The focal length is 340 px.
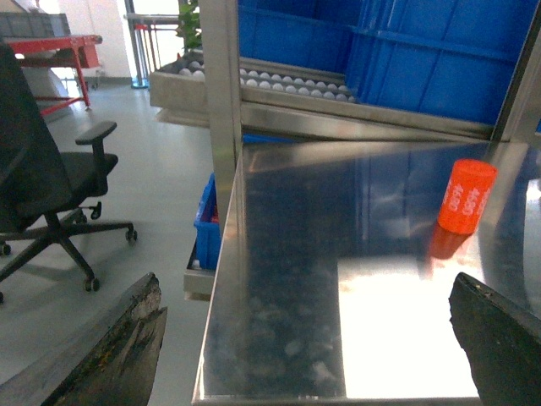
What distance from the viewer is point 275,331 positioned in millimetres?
298

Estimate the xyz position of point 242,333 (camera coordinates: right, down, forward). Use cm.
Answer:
(-3.0, 10.8, 29.6)

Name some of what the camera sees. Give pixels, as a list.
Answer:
- black office chair (42, 181)

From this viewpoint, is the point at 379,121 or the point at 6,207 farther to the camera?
the point at 6,207

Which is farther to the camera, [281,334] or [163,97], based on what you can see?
[163,97]

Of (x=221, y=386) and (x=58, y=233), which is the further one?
(x=58, y=233)

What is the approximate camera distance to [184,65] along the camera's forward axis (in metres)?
1.009

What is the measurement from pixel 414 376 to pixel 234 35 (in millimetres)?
607

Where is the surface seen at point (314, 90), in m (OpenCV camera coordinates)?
(0.109, -0.345, 0.980)

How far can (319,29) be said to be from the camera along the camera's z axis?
1.149 meters

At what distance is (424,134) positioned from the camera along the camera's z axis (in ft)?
2.501

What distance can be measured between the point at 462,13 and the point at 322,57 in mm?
562

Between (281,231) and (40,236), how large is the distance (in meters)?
1.563

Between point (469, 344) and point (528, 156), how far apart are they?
0.764 m

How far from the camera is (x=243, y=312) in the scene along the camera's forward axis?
0.316 metres

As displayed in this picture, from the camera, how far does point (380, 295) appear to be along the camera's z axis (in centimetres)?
34.0

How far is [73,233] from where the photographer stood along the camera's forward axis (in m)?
1.630

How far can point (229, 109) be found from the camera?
2.276ft
